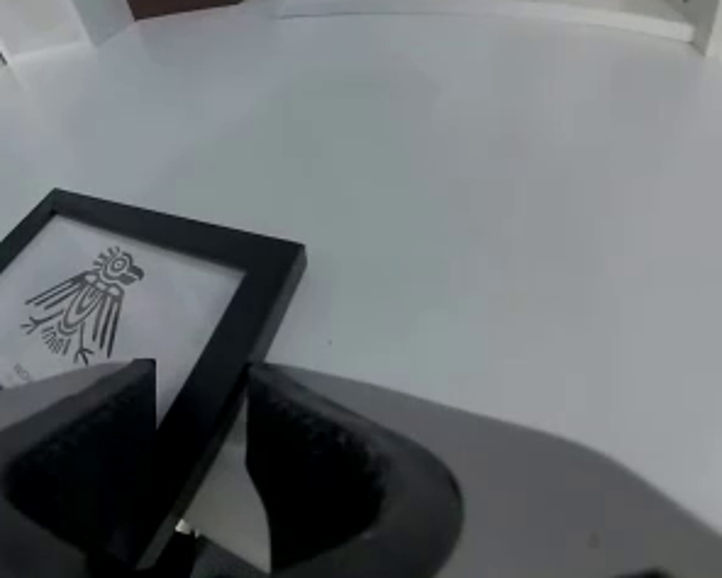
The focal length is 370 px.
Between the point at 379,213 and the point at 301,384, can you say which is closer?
the point at 301,384

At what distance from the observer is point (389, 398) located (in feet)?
0.323

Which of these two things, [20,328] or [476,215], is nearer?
[20,328]

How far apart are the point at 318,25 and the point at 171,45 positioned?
171 mm

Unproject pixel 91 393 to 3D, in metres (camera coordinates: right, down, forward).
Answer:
(-0.066, 0.032, 0.080)

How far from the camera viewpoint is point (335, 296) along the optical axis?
148mm

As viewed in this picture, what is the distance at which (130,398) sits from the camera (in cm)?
9.0

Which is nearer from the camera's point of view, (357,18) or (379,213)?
(379,213)

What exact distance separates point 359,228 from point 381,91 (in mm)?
115

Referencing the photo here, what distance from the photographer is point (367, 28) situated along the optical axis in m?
0.283

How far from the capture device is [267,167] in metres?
0.188

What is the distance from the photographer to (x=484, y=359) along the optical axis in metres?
0.137

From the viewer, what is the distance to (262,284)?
0.135 m

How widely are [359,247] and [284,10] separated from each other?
0.310 metres

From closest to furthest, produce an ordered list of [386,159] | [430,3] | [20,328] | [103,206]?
1. [20,328]
2. [103,206]
3. [386,159]
4. [430,3]

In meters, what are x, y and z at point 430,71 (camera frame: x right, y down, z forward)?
(0.056, -0.141, 0.235)

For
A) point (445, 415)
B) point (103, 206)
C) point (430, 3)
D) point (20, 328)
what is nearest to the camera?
point (445, 415)

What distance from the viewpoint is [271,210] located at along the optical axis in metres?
0.171

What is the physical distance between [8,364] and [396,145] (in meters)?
0.215

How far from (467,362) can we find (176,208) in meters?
0.149

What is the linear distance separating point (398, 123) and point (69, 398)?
0.204 m

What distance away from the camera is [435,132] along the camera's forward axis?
0.656ft

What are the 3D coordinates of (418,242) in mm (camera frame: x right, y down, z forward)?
(24, -19, 162)
